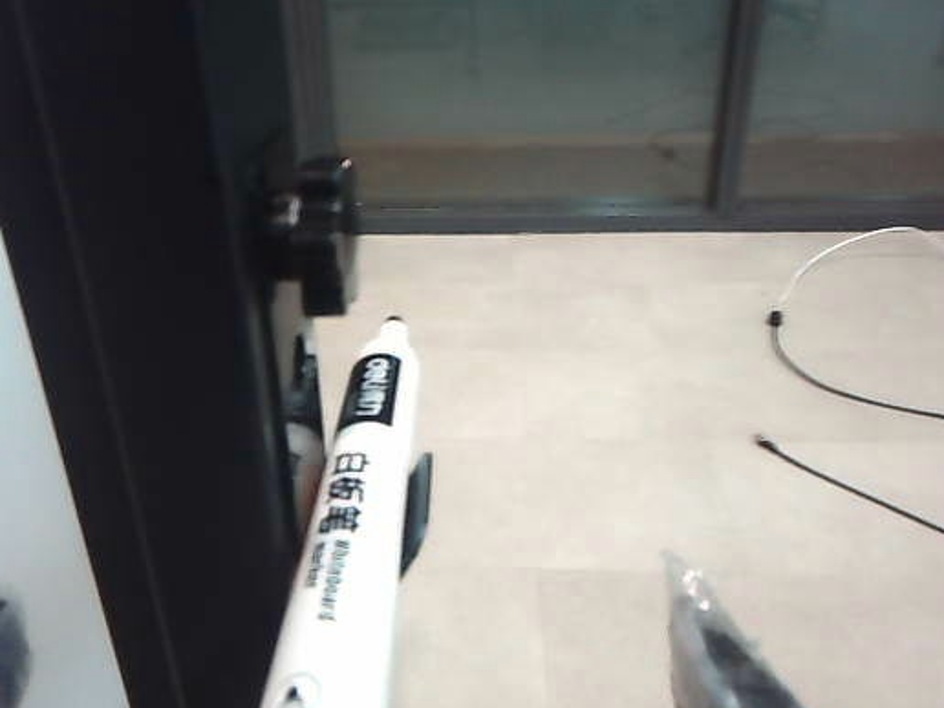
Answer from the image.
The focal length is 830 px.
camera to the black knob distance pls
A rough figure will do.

Approximately 11 centimeters.

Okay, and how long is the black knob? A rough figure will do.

Probably 2 centimeters.

